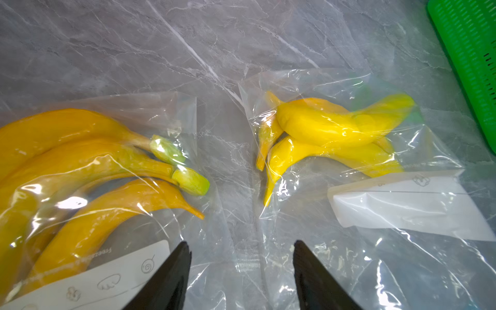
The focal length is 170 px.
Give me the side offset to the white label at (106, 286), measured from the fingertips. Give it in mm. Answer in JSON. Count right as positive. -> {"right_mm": -97}
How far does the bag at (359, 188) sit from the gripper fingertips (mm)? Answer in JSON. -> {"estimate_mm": 130}
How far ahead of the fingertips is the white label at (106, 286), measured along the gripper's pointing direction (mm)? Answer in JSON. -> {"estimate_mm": 7}
